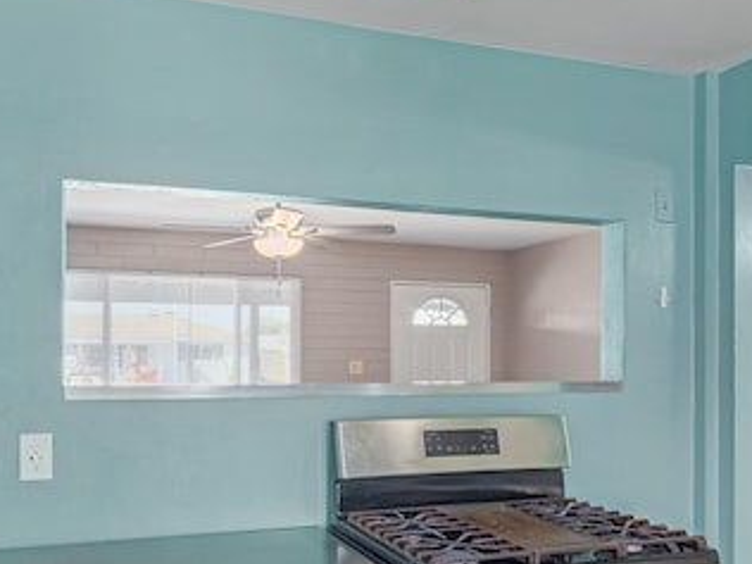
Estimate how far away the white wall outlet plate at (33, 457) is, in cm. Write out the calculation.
Opposite edges: (35, 432), (35, 482)
Physical size ≈ 12.2 cm
Size in the image = 482 - 432 = 50 px
Focal length ≈ 760 px
Distance from the camera = focal length * physical size / size in the image = 760 * 12.2 / 50 = 185.4 cm
